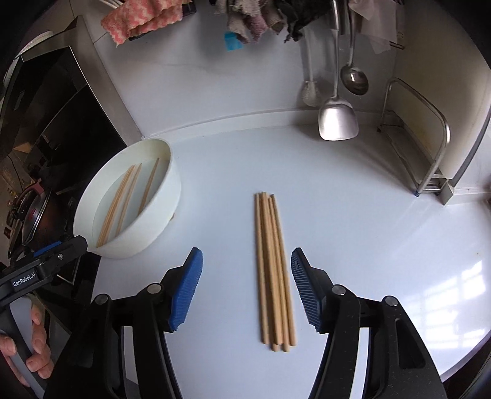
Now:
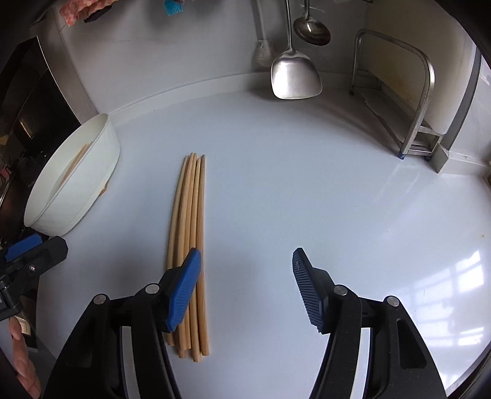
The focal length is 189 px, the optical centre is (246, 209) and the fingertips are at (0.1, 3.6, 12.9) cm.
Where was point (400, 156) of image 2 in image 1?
[416, 194]
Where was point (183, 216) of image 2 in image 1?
[269, 250]
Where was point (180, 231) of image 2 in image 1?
[269, 262]
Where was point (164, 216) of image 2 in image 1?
[248, 249]
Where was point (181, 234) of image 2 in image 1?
[270, 264]
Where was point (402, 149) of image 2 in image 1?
[418, 189]
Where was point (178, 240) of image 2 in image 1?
[269, 269]
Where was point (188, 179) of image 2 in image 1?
[266, 216]
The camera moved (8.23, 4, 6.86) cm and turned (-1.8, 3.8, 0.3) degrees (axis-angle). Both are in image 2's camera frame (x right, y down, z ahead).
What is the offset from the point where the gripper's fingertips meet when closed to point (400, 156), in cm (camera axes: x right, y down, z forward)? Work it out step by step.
Match in image 1: (416, 194)
Lens distortion: too large to triangulate
Estimated depth ≈ 20.1 cm
Right of the camera ≈ 22.9 cm
Down from the camera ≈ -7.8 cm
From the fingertips = (right, down, depth) - fingertips = (22.9, -7.8, 20.1) - (0.1, 3.6, 12.9) = (22.8, -11.4, 7.2) cm
Would closing now pinch that exact spot? no
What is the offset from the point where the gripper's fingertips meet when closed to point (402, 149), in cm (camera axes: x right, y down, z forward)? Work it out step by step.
Match in image 1: (418, 189)
Lens distortion: too large to triangulate
Estimated depth ≈ 19.3 cm
Right of the camera ≈ 22.7 cm
Down from the camera ≈ -8.6 cm
From the fingertips = (right, down, depth) - fingertips = (22.7, -8.6, 19.3) - (0.1, 3.6, 12.9) = (22.6, -12.2, 6.4) cm
Would closing now pinch that exact spot? no
